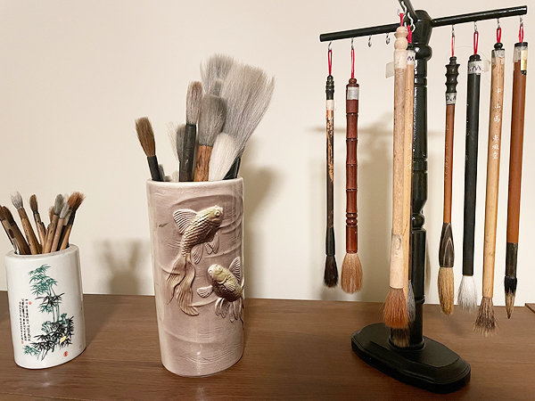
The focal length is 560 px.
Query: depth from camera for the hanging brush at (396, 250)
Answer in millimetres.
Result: I'd say 537 mm.
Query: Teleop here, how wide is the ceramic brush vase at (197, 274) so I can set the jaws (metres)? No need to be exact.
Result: Approximately 0.09 m.
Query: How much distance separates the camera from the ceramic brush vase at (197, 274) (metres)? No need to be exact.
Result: It's about 0.56 m away.
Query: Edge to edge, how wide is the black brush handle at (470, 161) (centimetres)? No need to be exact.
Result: roughly 1 cm
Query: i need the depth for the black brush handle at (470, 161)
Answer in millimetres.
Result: Around 569 mm.
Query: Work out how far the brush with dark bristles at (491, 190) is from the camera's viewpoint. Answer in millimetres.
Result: 552 mm from the camera.
